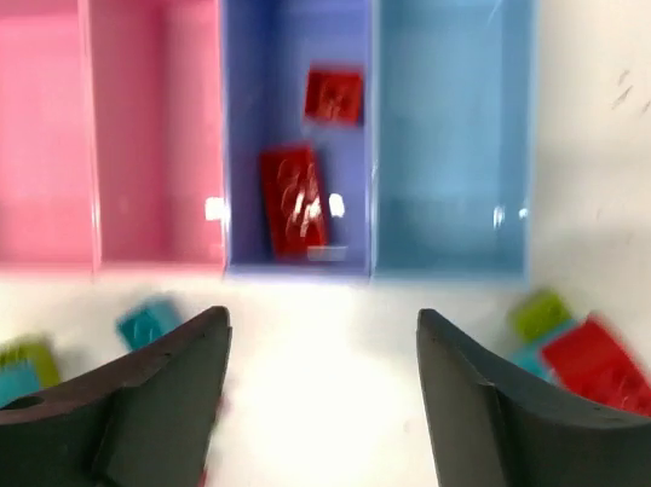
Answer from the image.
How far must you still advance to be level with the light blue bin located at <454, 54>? 7.5 in
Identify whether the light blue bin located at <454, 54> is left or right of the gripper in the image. right
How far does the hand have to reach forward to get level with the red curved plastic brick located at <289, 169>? 5.4 in
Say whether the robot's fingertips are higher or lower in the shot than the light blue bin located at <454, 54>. lower
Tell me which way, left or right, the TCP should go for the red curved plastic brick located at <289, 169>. left
